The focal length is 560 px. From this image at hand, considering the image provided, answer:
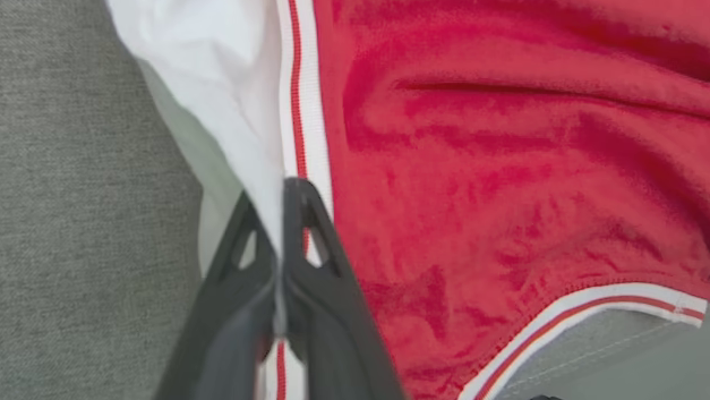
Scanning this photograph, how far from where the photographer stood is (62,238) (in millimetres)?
148

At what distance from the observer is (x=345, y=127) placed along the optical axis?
191 millimetres

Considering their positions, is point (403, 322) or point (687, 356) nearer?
point (403, 322)

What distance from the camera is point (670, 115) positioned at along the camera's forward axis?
26.2cm

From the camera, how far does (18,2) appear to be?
5.55 inches

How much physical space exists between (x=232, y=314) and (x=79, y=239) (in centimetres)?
10.0

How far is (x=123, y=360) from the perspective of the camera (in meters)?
0.16

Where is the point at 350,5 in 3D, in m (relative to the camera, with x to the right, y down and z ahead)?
(-0.002, -0.067, 0.188)

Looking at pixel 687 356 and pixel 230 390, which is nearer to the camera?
pixel 230 390

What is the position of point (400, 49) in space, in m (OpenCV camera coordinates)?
(0.016, -0.054, 0.200)

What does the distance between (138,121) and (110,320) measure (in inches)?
2.37

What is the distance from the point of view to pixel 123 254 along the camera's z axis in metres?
0.16

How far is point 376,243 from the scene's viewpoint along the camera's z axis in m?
0.20

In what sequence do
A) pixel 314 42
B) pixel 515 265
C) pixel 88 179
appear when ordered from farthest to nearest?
1. pixel 515 265
2. pixel 314 42
3. pixel 88 179

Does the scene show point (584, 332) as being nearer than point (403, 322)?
No

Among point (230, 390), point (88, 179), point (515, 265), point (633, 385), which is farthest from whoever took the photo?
point (633, 385)

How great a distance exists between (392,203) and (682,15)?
15.7 centimetres

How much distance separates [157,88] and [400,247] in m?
0.10

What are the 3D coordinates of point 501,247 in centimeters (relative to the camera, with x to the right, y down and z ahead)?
(5.5, 1.8, 22.6)

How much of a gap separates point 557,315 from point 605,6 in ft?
0.42

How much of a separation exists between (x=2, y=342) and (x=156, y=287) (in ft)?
0.15

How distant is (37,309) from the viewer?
145mm

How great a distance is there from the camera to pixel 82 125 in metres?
0.15
